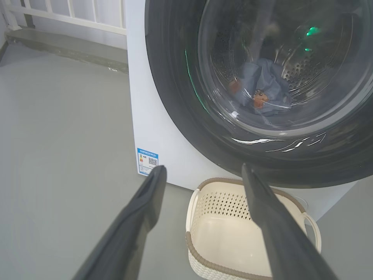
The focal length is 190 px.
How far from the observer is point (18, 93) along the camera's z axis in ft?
3.123

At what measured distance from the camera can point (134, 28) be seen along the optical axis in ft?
1.233

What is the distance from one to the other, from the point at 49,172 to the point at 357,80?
830 millimetres

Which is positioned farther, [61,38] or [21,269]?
[61,38]

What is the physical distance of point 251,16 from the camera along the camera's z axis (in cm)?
34.0

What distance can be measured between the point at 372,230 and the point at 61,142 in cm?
112.8

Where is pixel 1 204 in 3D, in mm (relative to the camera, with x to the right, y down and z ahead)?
(-490, 172, 539)

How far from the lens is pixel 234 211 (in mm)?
546

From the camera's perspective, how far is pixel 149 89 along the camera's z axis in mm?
437

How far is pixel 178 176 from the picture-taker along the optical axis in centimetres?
58.3

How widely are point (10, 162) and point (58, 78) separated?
2.029ft

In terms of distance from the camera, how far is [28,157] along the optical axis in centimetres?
67.2

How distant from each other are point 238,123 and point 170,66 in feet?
0.618

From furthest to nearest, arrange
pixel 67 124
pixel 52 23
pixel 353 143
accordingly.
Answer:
pixel 52 23 > pixel 67 124 > pixel 353 143

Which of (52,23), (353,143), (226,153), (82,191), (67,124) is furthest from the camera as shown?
(52,23)

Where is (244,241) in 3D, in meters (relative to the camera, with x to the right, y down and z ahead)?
(0.161, 0.284, 0.512)

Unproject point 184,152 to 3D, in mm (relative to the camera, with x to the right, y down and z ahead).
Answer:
(-2, 35, 516)

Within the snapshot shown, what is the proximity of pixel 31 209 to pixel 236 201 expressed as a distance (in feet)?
1.808

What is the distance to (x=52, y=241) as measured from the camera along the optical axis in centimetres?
47.9

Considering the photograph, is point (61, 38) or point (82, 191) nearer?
point (82, 191)

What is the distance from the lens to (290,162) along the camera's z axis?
37.3 cm

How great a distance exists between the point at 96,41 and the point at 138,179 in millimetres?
1117

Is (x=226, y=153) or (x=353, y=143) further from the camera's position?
(x=226, y=153)
